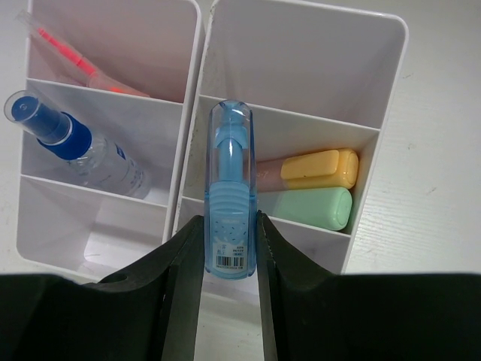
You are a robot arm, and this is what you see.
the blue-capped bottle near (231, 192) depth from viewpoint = 13.3 cm
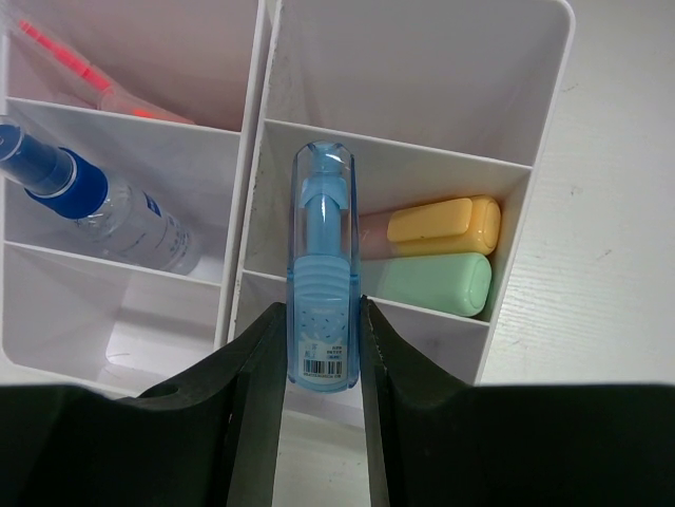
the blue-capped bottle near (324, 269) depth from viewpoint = 13.4 cm
